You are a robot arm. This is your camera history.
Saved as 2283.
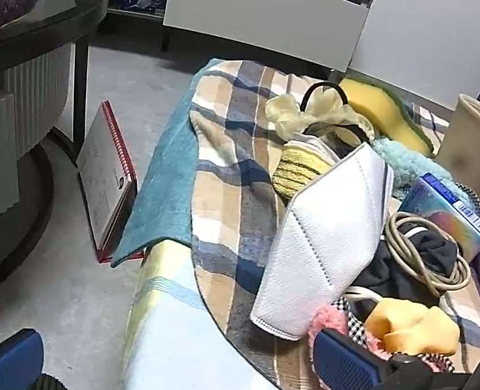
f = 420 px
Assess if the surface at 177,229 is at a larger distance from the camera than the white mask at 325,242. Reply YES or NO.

YES

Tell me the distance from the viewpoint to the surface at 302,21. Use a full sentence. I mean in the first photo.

The distance from the camera to the surface at 302,21 is 122.5 centimetres.

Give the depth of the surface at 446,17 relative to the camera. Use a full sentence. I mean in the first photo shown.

The depth of the surface at 446,17 is 160.5 centimetres.

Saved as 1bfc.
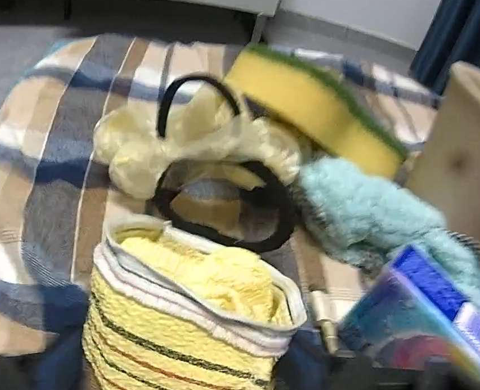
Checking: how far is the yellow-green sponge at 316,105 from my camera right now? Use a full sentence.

The camera sees the yellow-green sponge at 316,105 at a depth of 18.9 centimetres.

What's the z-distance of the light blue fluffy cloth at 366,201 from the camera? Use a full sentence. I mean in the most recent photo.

The camera sees the light blue fluffy cloth at 366,201 at a depth of 19.8 centimetres.

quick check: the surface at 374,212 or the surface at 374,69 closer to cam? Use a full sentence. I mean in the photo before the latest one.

In the comparison between the surface at 374,212 and the surface at 374,69, the closer to the camera is the surface at 374,212.

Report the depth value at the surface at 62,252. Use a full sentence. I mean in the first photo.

The camera sees the surface at 62,252 at a depth of 71.2 centimetres.

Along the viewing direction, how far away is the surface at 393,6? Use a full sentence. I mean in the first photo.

The camera sees the surface at 393,6 at a depth of 161.6 centimetres.

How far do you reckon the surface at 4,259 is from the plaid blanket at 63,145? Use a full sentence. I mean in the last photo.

The straight-line distance between the surface at 4,259 and the plaid blanket at 63,145 is 8.6 centimetres.

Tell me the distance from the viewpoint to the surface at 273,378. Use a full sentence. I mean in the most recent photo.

The camera is separated from the surface at 273,378 by 12.5 centimetres.

